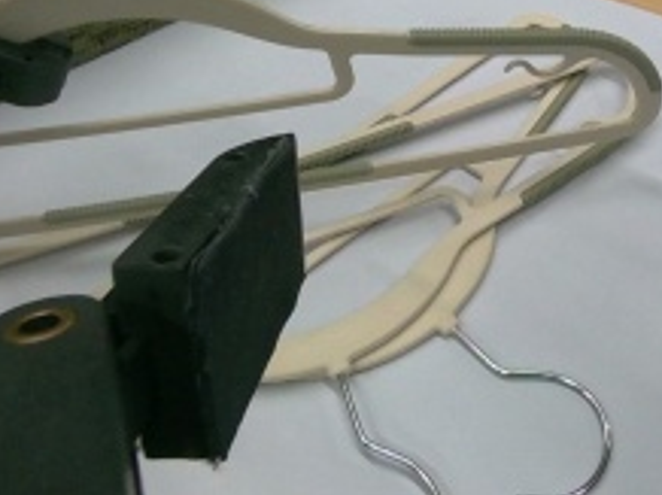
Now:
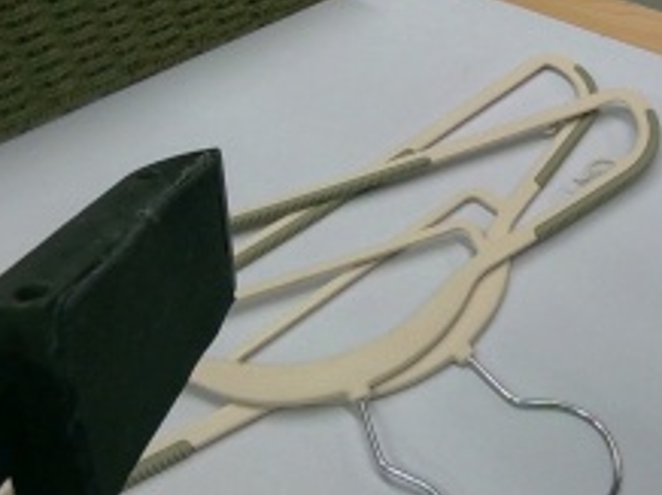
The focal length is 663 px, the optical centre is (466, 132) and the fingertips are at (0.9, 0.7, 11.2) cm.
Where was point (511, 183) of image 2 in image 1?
[497, 147]
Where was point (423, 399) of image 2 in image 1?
[406, 372]
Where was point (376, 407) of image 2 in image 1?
[357, 382]
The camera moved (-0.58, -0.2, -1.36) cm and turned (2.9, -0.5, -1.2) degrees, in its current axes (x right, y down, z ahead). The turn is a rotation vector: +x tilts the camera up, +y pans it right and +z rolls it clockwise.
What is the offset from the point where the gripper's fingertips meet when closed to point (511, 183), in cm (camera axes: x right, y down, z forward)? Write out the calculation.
In image 1: (497, 147)
Lens distortion: small
Corrected for the turn = (497, 147) rotated by (-2.9, 0.5, 1.2) degrees = (502, 181)
Disparity in x = 502 - 511 = -9 px, too small to triangulate
Estimated depth ≈ 35.9 cm
Right of the camera = (x - centre x) * depth / focal length = (511 - 466) * 35.9 / 663 = 2.4 cm
Down from the camera = (y - centre y) * depth / focal length = (183 - 132) * 35.9 / 663 = 2.8 cm
From the fingertips = (right, down, depth) - fingertips = (2.4, 2.8, 35.9) - (0.9, 0.7, 11.2) = (1.5, 2.1, 24.7) cm
Between the fingers? no
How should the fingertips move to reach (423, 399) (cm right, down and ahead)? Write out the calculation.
In image 1: (406, 372)
Lens distortion: small
Corrected for the turn = (406, 372) rotated by (-2.9, 0.5, 1.2) degrees = (405, 409)
Disparity in x = 405 - 423 = -18 px
Pixels from centre = 405 - 466 = -61 px
Depth = (focal length * move right - pixels from centre * move ahead) / disparity = (663 * (-0.58) - (-61) * (-1.36)) / (-18) = (-384.54 - 82.96) / (-18) = -467.5 / (-18) = 26.0 cm
Right of the camera = (x - centre x) * depth / focal length = (423 - 466) * 26.0 / 663 = -1.7 cm
Down from the camera = (y - centre y) * depth / focal length = (399 - 132) * 26.0 / 663 = 10.5 cm
From the fingertips = (right, down, depth) - fingertips = (-1.7, 10.5, 26.0) - (0.9, 0.7, 11.2) = (-2.6, 9.8, 14.8) cm
Between the fingers? no
